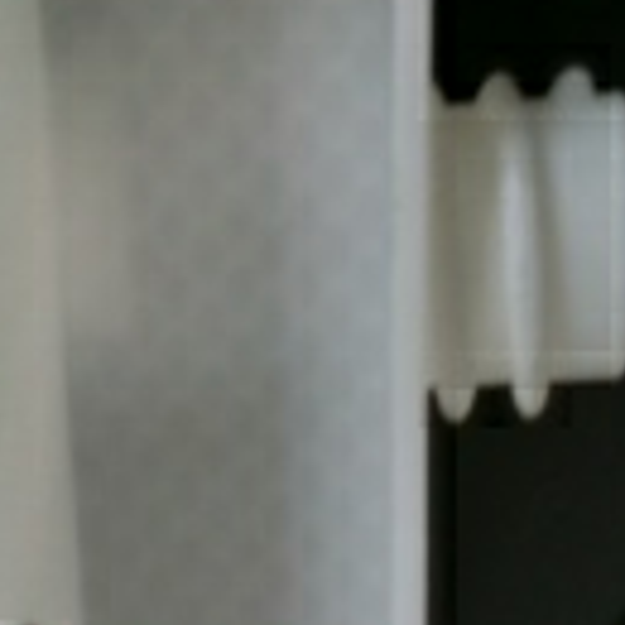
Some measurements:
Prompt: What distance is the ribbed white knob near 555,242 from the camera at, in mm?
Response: approximately 92 mm

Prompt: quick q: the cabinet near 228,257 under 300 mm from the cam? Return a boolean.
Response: true

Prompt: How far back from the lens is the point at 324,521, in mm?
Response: approximately 138 mm

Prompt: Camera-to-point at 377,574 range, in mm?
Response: approximately 138 mm

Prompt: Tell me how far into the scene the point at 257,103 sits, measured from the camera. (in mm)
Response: approximately 128 mm

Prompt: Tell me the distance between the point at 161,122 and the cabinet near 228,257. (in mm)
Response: approximately 17 mm

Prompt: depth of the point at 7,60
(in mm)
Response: approximately 122 mm

